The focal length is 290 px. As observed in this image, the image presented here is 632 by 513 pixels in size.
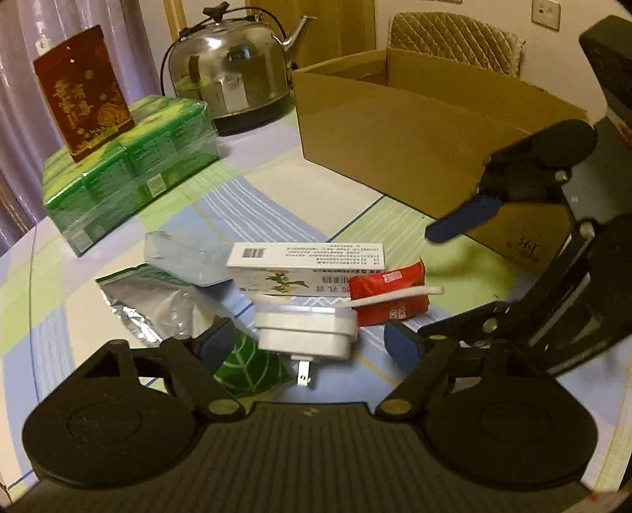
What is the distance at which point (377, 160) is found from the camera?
29.8 cm

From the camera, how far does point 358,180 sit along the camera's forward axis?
1.118 feet

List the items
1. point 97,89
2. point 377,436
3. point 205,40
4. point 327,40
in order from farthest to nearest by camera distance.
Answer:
point 327,40 > point 205,40 > point 97,89 > point 377,436

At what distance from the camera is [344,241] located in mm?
284

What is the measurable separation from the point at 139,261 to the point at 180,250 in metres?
0.090

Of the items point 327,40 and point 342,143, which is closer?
point 342,143

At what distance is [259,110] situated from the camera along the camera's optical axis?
18.05 inches

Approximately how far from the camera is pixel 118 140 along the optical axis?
0.314m

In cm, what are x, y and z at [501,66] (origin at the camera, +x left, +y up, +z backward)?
(-49.1, 47.9, -52.7)

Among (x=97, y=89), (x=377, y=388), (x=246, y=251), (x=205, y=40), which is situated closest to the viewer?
(x=377, y=388)

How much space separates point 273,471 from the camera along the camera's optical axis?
39 mm

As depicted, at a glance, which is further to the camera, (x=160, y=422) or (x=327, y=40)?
(x=327, y=40)

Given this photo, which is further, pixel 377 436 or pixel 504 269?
pixel 504 269

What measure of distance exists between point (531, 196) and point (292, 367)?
0.189m

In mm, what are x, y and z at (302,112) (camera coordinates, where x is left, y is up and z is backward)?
(11, 171, -333)

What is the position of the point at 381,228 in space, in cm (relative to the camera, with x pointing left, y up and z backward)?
(-7.1, 2.4, -29.2)

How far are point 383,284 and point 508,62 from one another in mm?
739

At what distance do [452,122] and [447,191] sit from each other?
0.234 ft

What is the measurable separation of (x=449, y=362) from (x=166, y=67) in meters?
0.599

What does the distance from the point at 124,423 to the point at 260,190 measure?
0.329 m

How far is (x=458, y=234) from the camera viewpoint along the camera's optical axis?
0.603 feet

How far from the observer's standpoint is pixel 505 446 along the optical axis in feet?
0.123

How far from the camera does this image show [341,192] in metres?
0.336
